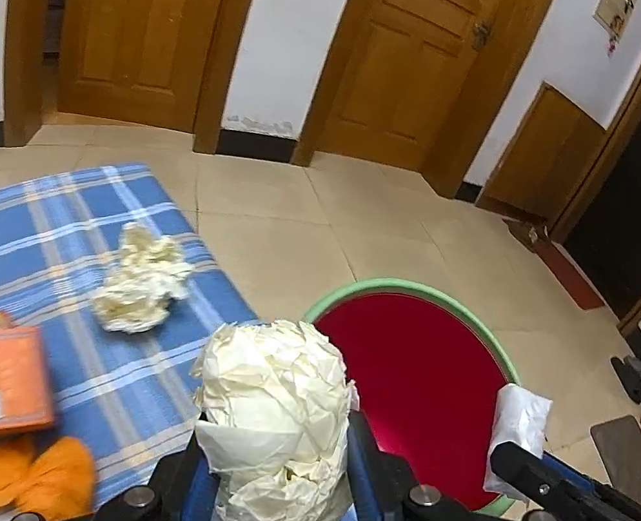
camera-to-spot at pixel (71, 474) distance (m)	0.13
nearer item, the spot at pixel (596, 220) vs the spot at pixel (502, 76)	spot at pixel (502, 76)
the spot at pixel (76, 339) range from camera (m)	0.21
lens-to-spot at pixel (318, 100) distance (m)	1.68
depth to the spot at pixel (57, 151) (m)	1.38
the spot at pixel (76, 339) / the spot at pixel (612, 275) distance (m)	2.84
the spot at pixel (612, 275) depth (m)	2.12
